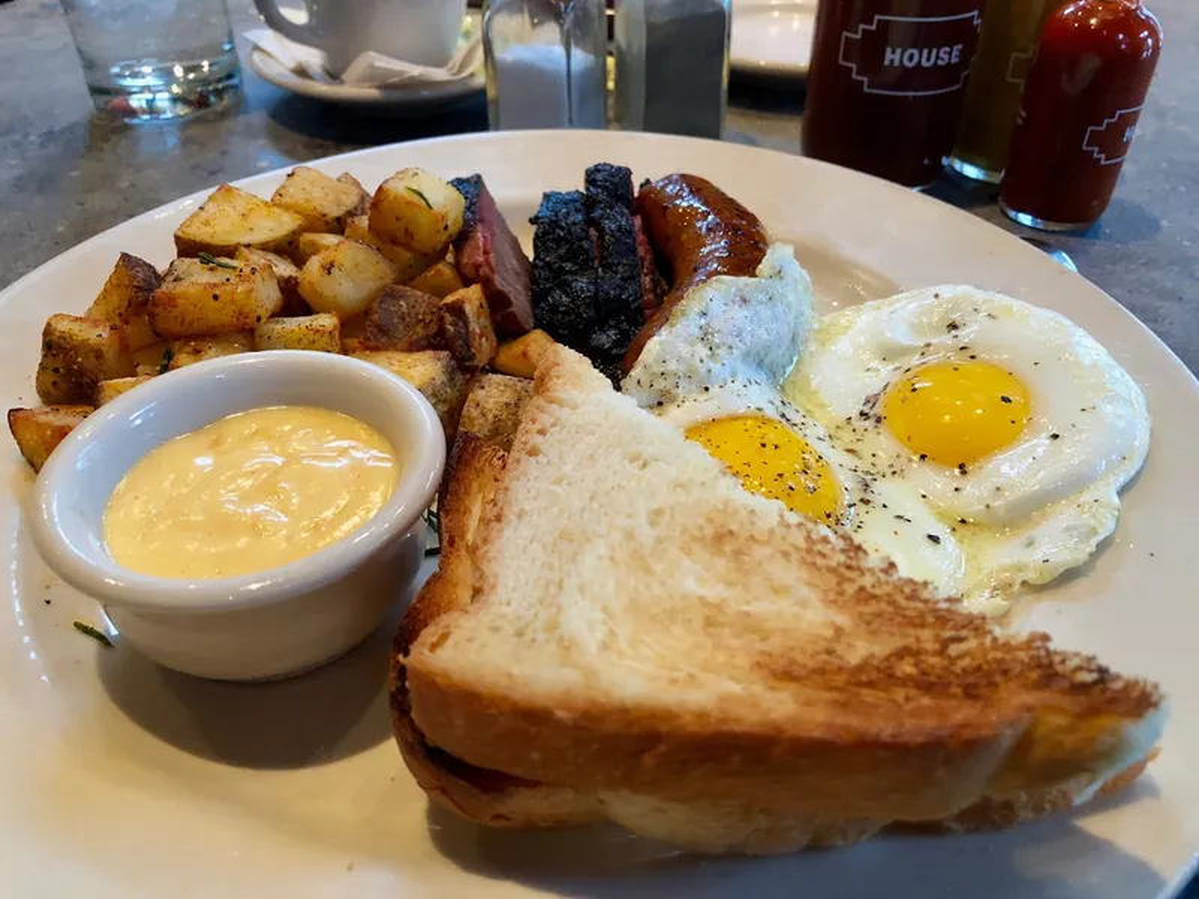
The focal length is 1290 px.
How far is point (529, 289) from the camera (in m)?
0.322
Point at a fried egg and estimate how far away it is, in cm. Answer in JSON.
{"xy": [983, 424], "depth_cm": 28.5}
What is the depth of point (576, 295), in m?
0.312
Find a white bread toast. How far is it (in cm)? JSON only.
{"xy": [717, 660], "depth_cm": 21.4}
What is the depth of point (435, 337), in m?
0.297
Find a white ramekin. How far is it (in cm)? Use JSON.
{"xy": [270, 597], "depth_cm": 22.5}
